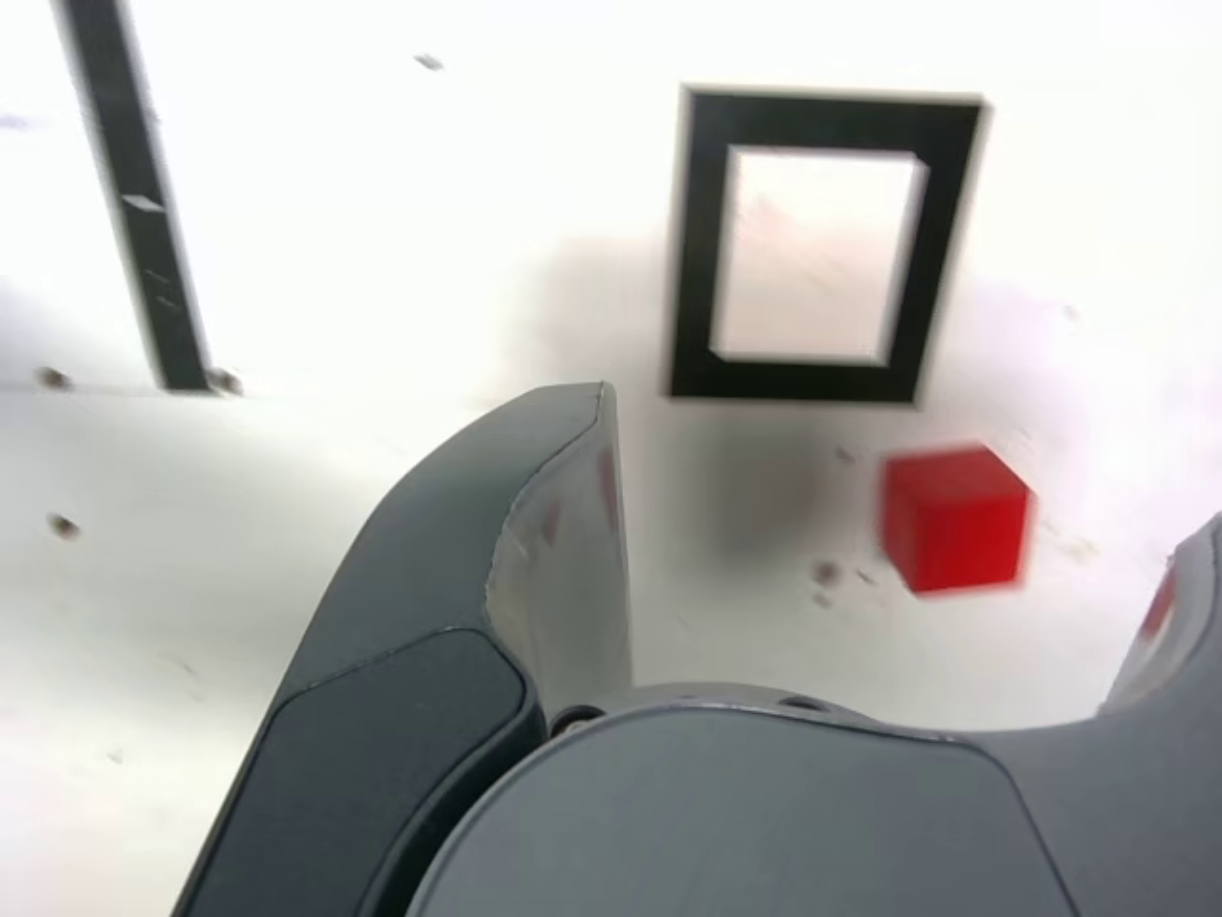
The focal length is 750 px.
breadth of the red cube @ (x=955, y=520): 0.056m.
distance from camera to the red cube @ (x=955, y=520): 0.257m.
